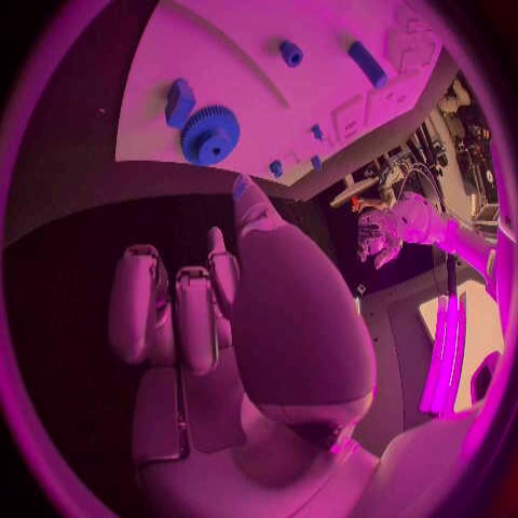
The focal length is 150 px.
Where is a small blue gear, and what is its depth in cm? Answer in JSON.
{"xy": [210, 134], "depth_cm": 10.8}
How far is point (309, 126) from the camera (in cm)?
17.5
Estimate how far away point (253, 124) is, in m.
0.139
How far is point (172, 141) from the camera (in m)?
0.110
